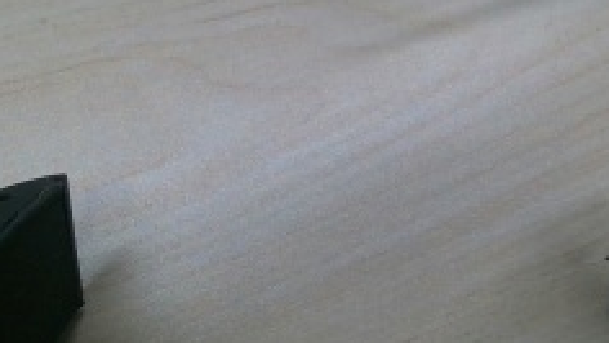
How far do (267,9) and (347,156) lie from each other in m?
0.042

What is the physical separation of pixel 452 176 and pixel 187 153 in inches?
2.08

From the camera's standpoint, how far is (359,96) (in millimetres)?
118

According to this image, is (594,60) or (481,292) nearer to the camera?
(481,292)

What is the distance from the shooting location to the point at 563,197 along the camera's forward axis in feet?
0.356

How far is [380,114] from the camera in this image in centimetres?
11.6

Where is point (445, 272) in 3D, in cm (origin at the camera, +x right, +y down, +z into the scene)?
(2.5, 1.8, 10.2)

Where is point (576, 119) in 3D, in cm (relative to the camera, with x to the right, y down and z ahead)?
(5.6, -1.1, 11.6)

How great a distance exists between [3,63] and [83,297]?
0.190 ft

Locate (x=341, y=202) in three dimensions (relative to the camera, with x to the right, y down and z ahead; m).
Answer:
(0.007, 0.006, 0.108)

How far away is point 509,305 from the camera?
0.326ft

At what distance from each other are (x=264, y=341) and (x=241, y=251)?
17mm

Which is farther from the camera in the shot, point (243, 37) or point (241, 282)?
point (243, 37)

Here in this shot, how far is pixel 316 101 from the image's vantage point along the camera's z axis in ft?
0.386

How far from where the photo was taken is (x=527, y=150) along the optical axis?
11.3cm

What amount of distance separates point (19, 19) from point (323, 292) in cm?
9.3

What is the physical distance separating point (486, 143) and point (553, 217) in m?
0.019

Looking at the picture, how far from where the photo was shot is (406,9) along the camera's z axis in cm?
12.9

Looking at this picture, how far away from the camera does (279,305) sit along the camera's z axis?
9.9 cm

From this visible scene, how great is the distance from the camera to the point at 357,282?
0.101 meters

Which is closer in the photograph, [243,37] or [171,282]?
[171,282]
